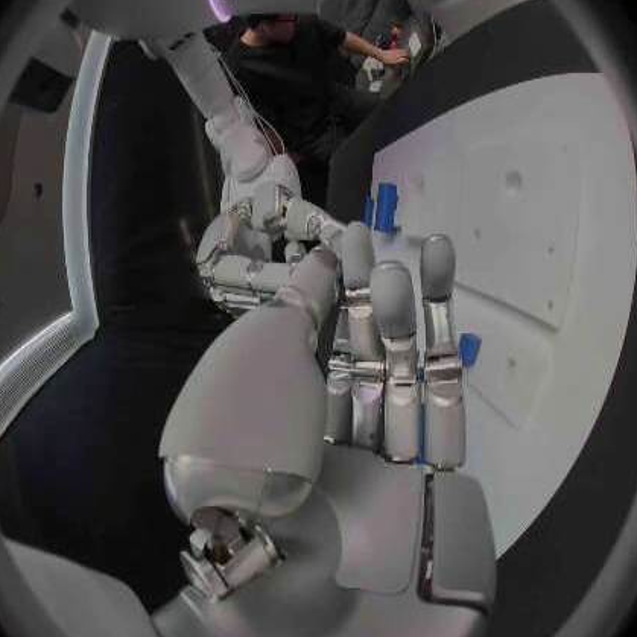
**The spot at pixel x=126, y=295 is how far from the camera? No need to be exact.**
~147 centimetres.

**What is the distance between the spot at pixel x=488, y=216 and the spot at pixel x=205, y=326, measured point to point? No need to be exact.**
~187 centimetres.

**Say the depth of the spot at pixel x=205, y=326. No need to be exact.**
~164 centimetres.

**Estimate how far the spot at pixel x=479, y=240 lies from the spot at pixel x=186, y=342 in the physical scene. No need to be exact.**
~175 centimetres.

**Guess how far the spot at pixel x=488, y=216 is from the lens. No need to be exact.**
~14 centimetres.

